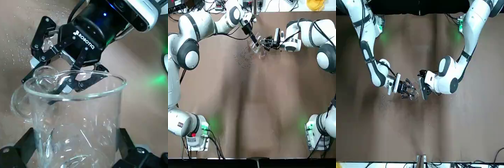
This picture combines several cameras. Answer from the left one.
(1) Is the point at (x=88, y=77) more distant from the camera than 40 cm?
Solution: No.
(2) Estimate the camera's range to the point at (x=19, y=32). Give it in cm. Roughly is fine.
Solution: 33 cm.
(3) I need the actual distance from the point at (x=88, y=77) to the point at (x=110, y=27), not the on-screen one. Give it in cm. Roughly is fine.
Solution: 9 cm.
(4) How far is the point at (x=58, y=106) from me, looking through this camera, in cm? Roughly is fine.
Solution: 14 cm.
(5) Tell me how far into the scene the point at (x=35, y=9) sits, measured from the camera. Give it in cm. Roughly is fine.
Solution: 37 cm.
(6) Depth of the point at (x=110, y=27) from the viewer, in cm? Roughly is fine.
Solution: 22 cm.
